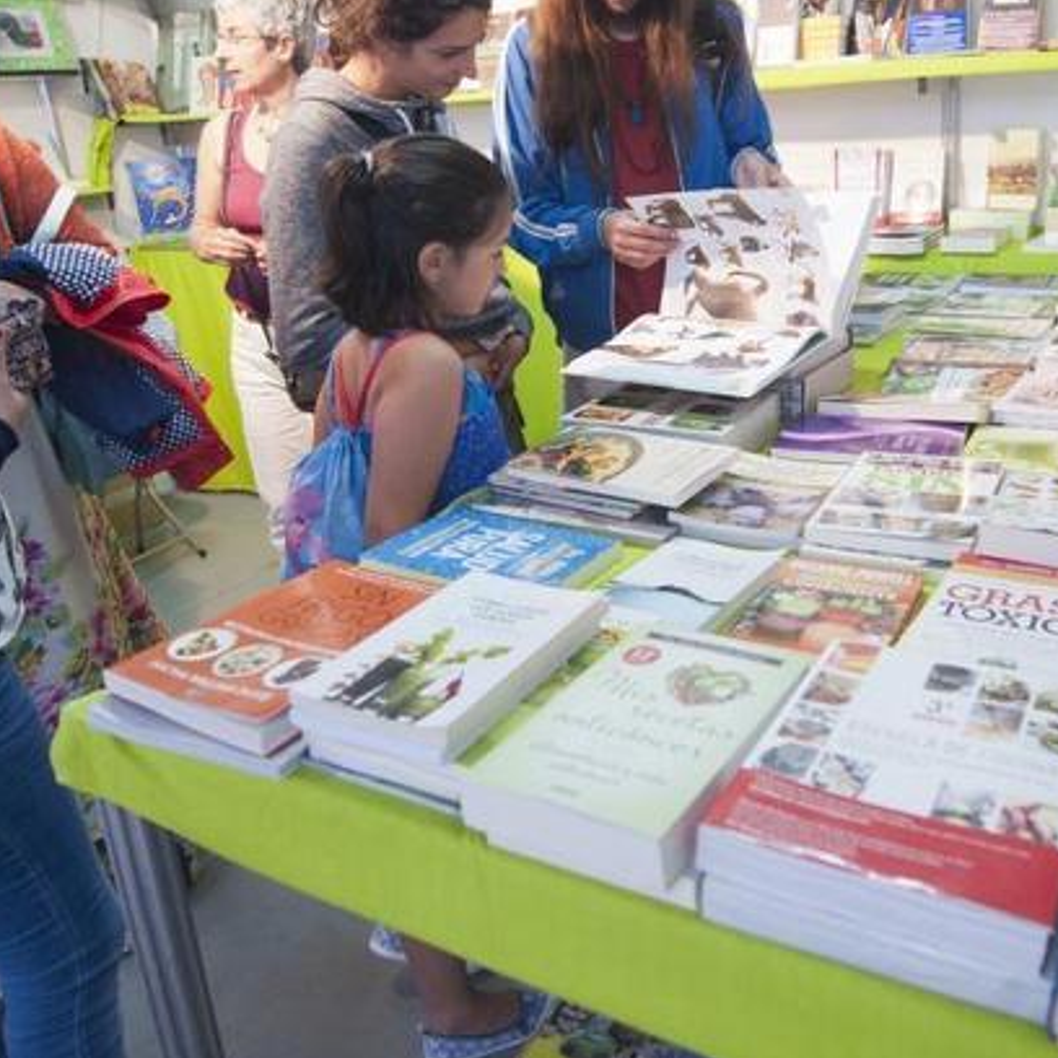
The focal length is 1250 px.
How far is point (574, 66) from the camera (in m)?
1.695
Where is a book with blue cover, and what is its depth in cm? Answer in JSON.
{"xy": [493, 548], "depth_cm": 108.2}
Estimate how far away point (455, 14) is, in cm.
150.9
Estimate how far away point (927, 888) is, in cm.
63.9
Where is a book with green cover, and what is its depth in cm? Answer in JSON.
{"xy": [628, 758], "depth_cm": 75.0}
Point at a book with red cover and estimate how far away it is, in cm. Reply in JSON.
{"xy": [263, 654], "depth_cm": 89.1}
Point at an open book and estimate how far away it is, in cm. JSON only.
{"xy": [740, 289], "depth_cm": 154.6}
